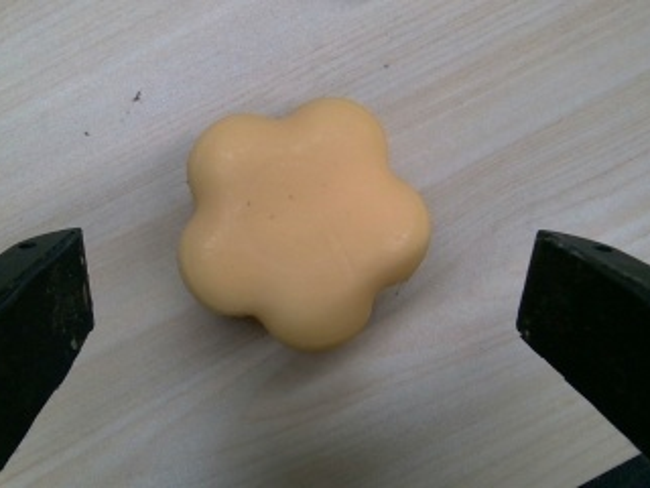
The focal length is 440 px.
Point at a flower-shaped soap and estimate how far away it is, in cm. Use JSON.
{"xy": [305, 236], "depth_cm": 10.5}
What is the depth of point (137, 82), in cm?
13.9
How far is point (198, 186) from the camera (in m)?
0.11
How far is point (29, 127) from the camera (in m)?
0.14
